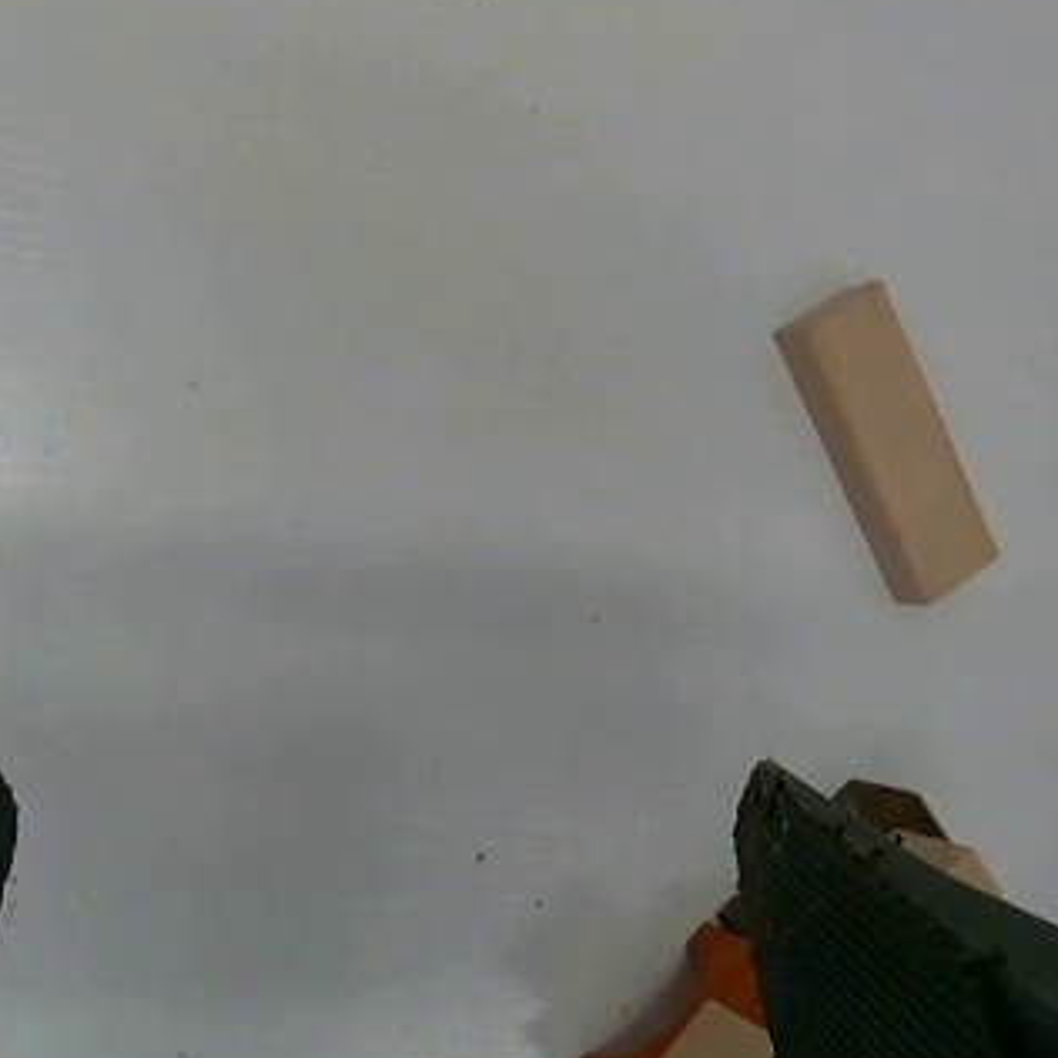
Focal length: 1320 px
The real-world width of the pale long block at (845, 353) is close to 0.033 metres.
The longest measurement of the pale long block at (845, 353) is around 0.089 metres.
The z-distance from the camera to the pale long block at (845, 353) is 0.362 metres.
